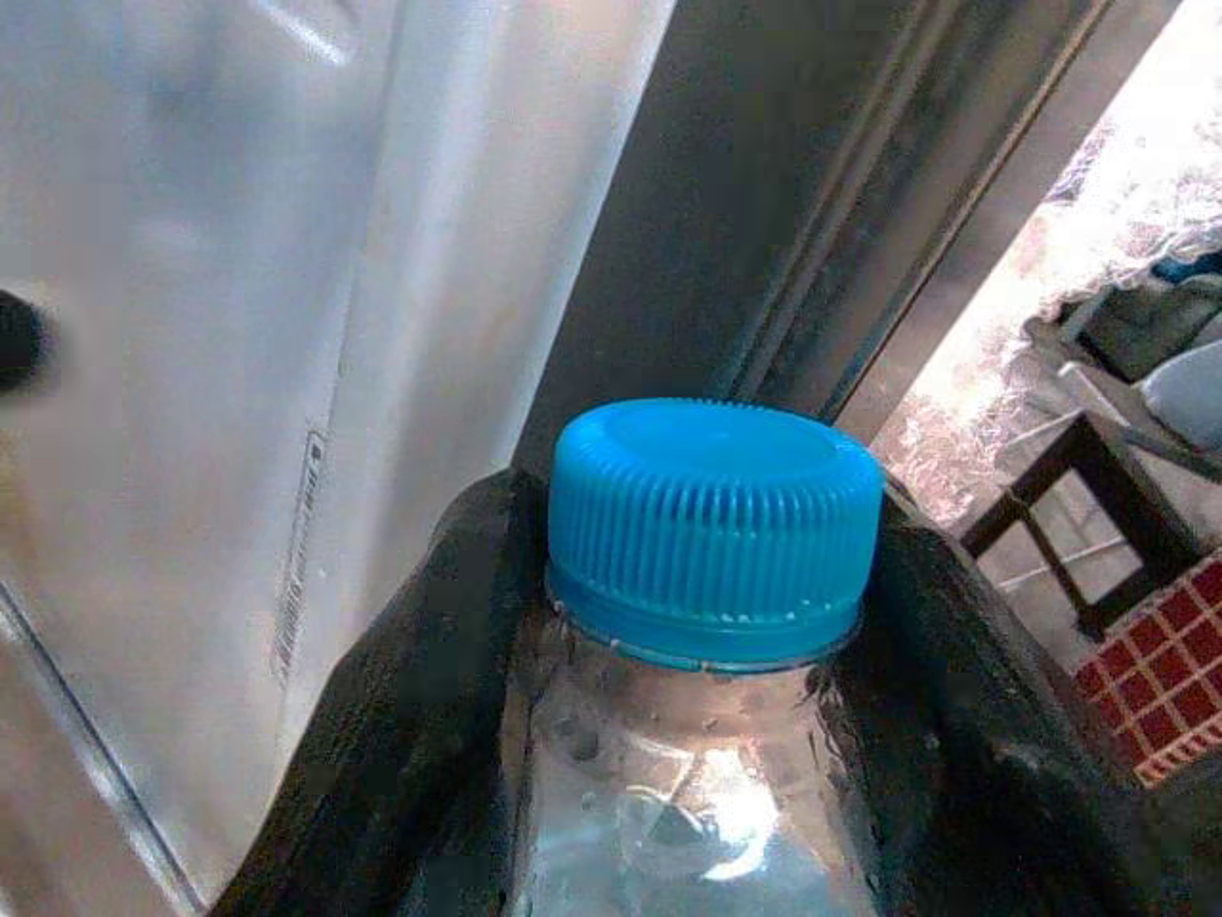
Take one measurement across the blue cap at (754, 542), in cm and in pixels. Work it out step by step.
Real span ≈ 3.1 cm
Edge pixels: (548, 513), (872, 559)
Apparent span = √((872 − 548)² + (559 − 513)²) = 327 px
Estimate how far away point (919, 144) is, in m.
0.079
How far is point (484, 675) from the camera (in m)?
0.062
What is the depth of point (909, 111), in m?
0.078
